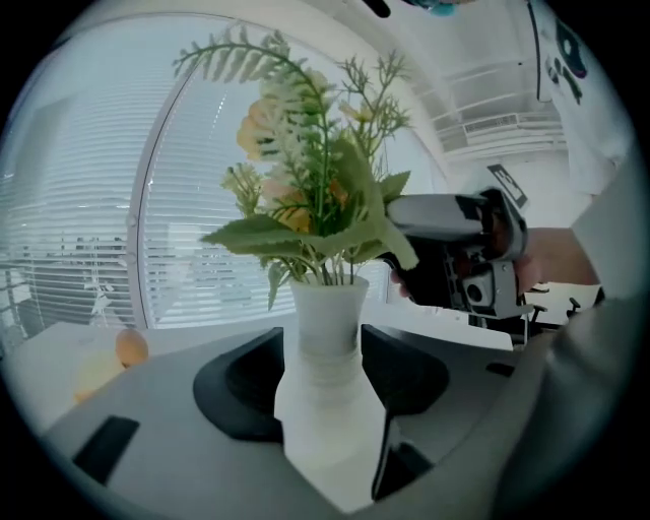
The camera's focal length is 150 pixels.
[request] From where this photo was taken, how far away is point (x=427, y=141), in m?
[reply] around 1.429 m
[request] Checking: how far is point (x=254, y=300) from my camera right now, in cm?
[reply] around 45.6 cm
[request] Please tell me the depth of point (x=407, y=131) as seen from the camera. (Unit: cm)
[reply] around 108.1 cm
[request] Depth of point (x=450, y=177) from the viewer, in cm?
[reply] around 220.2 cm
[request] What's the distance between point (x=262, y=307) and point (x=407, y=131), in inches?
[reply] around 69.7 in
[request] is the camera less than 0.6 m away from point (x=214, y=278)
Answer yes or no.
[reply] yes
